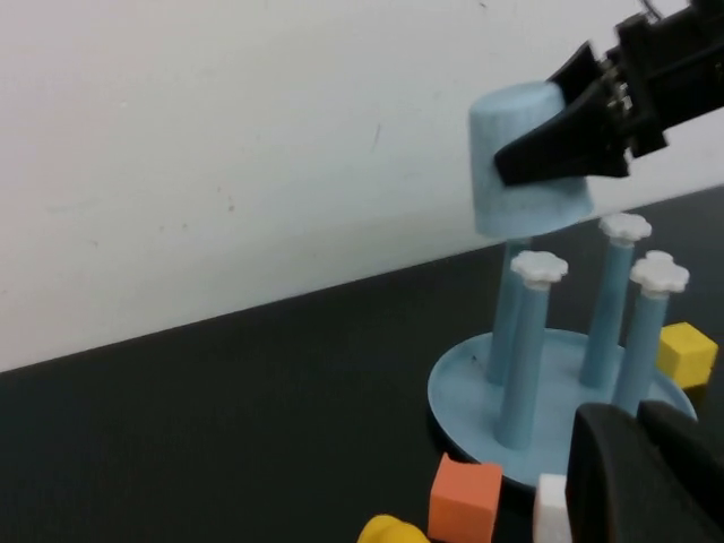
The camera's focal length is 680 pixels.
Find the depth of the stand located at x=465, y=384. Give it in millimetres. A rough figure will do.
about 537 mm
Find the depth of the cup located at x=529, y=208. Give it in millimetres. A rough figure will do.
about 445 mm
Find the depth of the point at x=609, y=97. Give it in millimetres. A rough figure will do.
about 389 mm
Find the depth of the point at x=651, y=468. Give it in millimetres. A rough figure will do.
about 90 mm
